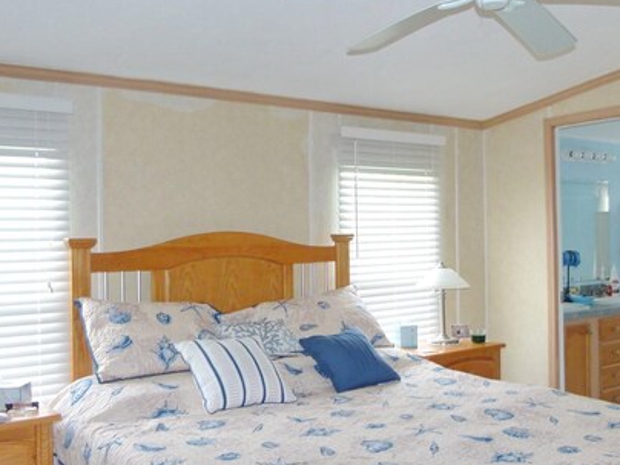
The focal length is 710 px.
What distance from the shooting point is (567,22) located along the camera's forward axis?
3.37 m

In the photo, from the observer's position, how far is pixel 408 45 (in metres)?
3.59

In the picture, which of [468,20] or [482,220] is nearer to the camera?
[468,20]

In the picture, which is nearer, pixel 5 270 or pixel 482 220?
pixel 5 270

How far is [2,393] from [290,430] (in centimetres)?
123

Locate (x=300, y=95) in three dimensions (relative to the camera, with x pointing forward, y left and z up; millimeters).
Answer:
(4204, 55, 808)

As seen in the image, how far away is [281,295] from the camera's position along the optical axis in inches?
159

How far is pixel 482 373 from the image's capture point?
4241 millimetres

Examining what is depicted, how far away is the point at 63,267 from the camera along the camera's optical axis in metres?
3.49

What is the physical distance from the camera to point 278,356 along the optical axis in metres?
3.36

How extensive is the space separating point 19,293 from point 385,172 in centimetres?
232

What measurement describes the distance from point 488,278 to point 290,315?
6.65ft

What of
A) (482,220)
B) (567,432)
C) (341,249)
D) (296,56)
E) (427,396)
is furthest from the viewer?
(482,220)

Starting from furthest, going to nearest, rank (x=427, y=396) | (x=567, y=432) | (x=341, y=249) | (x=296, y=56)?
(x=341, y=249) → (x=296, y=56) → (x=427, y=396) → (x=567, y=432)

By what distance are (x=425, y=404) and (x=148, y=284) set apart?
5.29 feet

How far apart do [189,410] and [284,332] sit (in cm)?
73

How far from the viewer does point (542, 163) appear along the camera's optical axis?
15.3 ft

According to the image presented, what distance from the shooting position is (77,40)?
320cm

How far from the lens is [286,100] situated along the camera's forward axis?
4210 mm

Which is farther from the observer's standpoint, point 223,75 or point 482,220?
point 482,220

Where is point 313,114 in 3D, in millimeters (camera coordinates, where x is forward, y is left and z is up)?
(4342, -27, 723)

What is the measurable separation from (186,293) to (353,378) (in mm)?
1054

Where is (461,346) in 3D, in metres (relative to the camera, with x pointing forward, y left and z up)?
(4.21, -0.91, -0.69)
